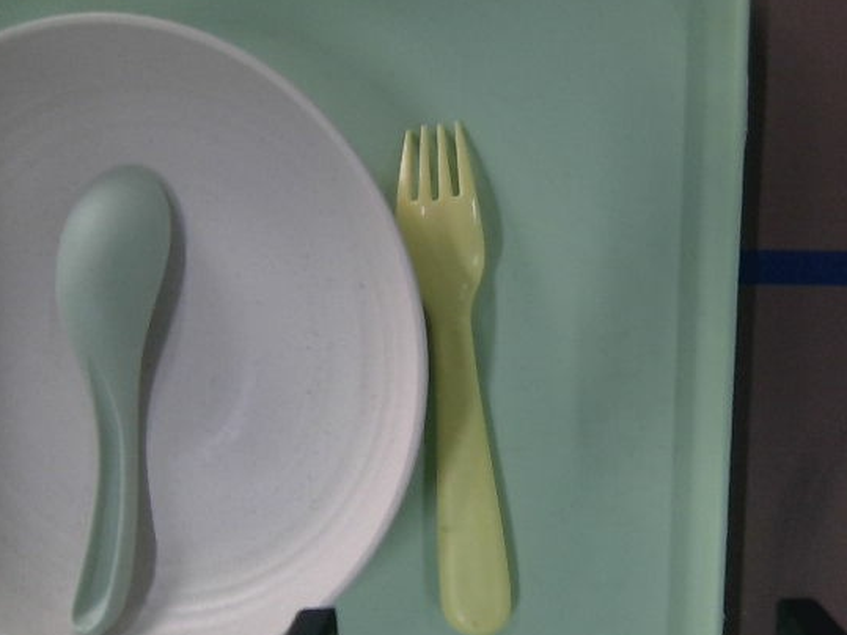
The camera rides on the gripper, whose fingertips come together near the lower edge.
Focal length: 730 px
Input: What's the along-axis gap between the gripper tips and the spoon, in millimetres? Digits only.
Output: 65
Input: Work out how far the fork is from the camera's viewpoint. Measure in millimetres. Digits only.
Output: 212
Input: Tell me the gap between the fingertips and the plate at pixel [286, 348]. Measure in millimetres. Digits only.
Output: 117
Input: Relative to the TCP, is the fork off to the right?
Output: no
Input: Sideways and up-down adjustment to point the claw at the spoon, in millimetres? Digits only. Use signs: + is right and up.
Output: (-127, 89)
